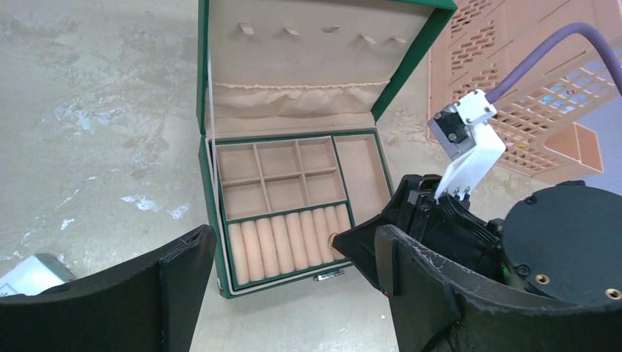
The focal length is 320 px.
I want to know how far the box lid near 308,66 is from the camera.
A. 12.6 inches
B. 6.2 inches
A
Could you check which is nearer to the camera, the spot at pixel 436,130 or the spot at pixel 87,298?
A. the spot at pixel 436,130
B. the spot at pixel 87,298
B
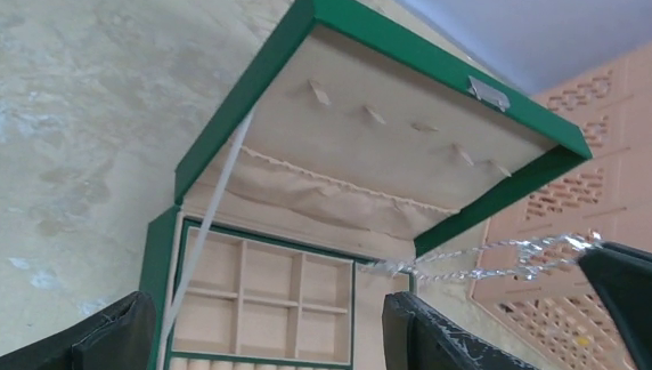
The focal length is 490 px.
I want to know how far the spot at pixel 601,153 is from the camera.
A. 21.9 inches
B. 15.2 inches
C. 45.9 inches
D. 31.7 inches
A
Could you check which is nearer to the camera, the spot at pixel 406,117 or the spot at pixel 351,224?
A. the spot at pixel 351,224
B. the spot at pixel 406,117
B
